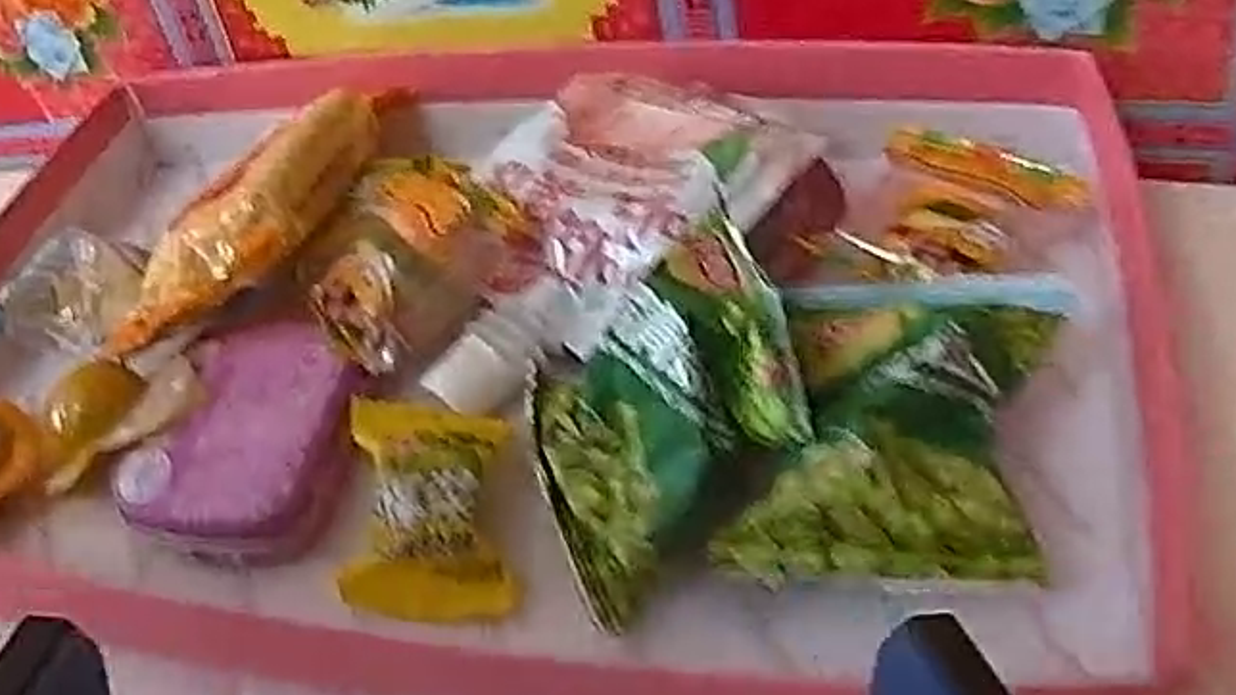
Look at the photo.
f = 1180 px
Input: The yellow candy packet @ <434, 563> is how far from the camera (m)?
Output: 0.214
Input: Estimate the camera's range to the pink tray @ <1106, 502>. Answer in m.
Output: 0.201
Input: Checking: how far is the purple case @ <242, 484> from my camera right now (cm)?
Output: 23.2
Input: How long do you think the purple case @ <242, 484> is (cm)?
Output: 5.5
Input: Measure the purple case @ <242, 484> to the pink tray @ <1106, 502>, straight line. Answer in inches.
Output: 6.7
